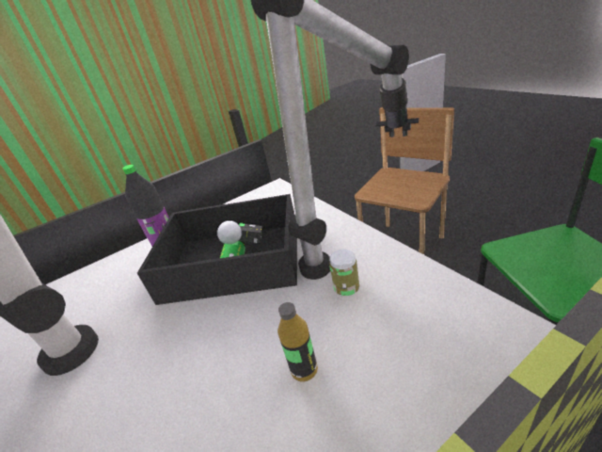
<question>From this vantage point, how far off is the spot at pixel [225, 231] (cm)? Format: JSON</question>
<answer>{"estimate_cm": 94.4}</answer>
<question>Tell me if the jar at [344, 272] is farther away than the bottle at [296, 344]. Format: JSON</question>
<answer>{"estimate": true}</answer>
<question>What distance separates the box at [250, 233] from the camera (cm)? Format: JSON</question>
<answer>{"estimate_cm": 100.9}</answer>
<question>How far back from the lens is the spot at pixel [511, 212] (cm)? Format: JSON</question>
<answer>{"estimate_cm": 236.2}</answer>
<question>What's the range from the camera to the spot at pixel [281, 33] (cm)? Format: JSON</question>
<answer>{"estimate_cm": 63.2}</answer>
